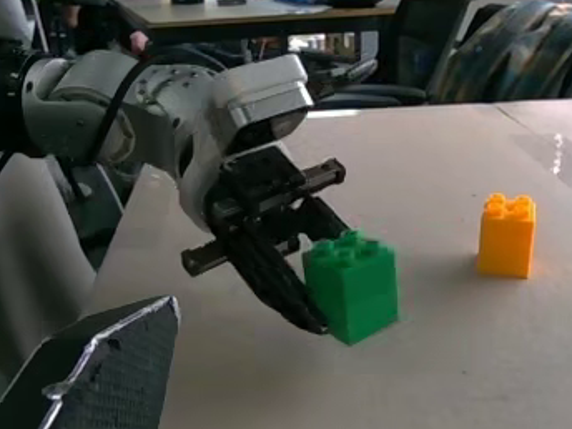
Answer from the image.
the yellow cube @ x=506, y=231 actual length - 4.6 cm
